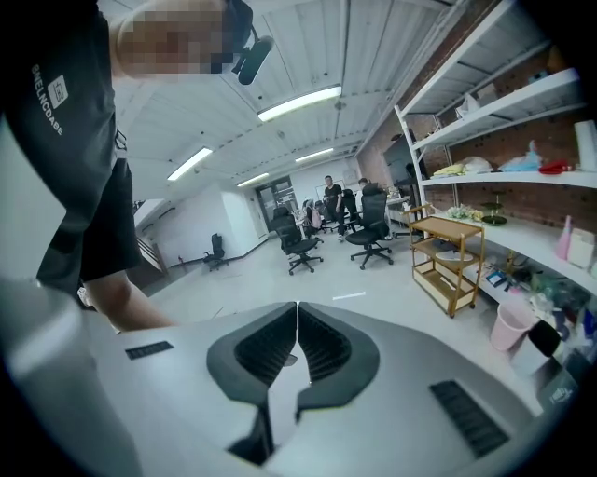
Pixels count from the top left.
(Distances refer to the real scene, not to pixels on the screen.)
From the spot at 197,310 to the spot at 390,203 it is 396 cm.
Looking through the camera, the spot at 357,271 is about 186 cm away.
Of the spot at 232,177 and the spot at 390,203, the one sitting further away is the spot at 232,177.
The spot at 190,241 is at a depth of 429 cm.
